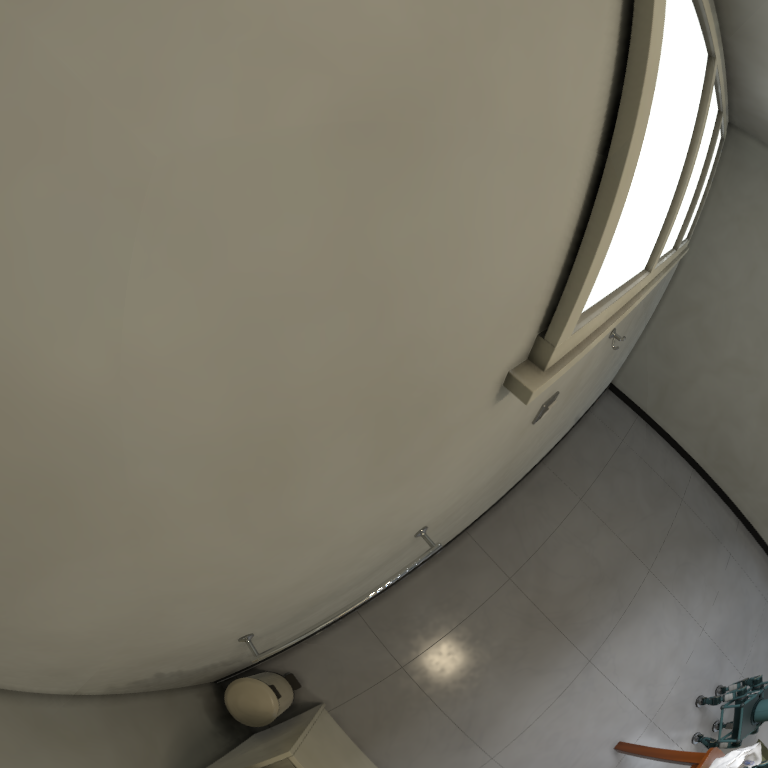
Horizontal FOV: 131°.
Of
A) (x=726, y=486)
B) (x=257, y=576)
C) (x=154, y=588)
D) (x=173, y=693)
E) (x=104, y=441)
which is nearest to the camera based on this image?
(x=104, y=441)

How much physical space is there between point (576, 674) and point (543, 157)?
91.14 inches

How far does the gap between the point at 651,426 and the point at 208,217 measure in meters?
3.48

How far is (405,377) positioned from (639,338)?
9.680 feet

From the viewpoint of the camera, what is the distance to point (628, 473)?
2.11m

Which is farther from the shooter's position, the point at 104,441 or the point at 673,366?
the point at 673,366

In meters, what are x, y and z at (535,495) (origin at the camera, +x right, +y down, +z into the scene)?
(1.021, 0.751, 2.019)

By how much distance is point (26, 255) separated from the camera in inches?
2.73

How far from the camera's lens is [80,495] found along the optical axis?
146 millimetres

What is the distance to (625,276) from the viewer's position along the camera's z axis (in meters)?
0.59

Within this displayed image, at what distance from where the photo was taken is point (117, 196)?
85mm

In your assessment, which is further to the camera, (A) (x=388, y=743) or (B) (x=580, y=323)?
(A) (x=388, y=743)

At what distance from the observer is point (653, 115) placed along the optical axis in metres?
0.25

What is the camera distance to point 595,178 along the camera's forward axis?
0.925 feet

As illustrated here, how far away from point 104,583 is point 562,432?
89.20 inches

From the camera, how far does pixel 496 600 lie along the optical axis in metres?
1.56

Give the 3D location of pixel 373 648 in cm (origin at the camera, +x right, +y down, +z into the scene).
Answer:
(-5.5, 138.6, 137.8)

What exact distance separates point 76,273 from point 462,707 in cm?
208.8

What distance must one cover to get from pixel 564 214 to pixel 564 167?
0.06 metres

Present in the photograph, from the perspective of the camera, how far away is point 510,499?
2.00m

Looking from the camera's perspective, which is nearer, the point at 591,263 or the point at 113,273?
the point at 113,273

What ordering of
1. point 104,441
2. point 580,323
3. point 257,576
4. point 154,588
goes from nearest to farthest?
point 104,441 < point 154,588 < point 257,576 < point 580,323

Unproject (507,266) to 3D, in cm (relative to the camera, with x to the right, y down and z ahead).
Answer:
(11.5, -11.0, 28.6)
